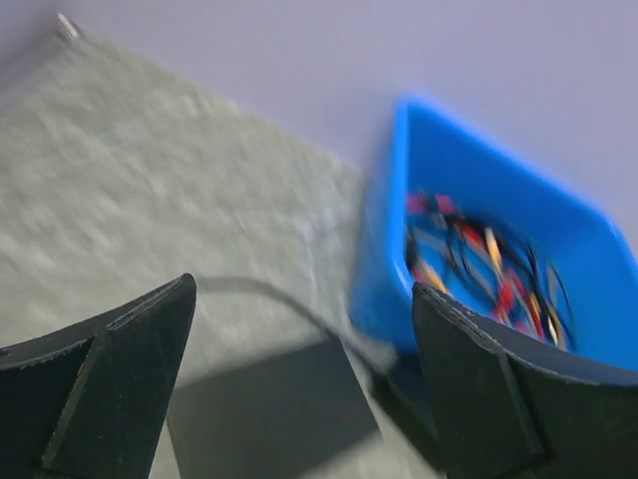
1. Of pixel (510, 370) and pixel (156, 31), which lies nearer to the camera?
pixel (510, 370)
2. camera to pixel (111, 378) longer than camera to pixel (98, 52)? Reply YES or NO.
NO
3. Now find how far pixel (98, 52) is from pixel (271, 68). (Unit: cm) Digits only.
20.8
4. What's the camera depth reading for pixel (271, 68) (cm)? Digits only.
49.1
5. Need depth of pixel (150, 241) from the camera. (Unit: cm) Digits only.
36.2
